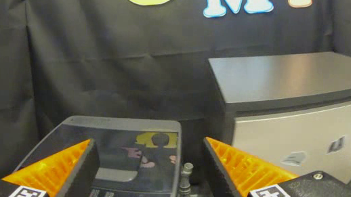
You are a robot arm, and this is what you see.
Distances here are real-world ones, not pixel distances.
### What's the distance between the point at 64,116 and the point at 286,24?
about 102.3 cm

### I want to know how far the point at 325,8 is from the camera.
about 82.7 cm

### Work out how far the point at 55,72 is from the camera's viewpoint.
about 74.5 cm

